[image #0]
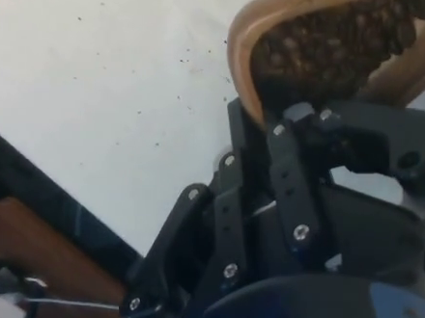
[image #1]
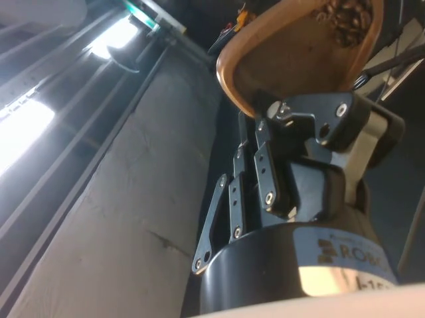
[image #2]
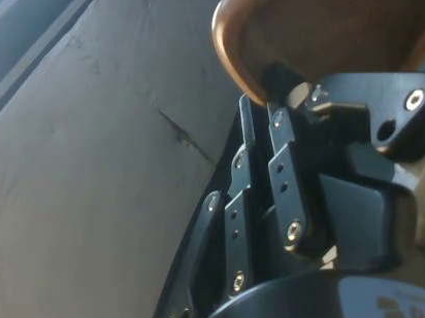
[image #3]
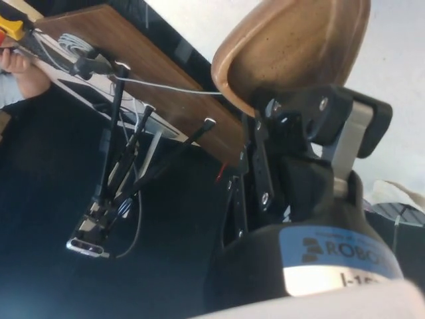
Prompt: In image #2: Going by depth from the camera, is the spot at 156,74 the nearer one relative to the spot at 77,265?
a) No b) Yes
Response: a

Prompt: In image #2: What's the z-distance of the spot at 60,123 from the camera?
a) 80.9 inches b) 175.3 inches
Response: a

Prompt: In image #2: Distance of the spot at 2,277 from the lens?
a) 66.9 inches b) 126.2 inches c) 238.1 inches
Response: a

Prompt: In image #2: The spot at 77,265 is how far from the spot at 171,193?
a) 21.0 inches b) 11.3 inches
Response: a

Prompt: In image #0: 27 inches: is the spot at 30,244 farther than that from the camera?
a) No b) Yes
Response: b

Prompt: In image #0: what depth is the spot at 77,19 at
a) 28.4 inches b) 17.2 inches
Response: b

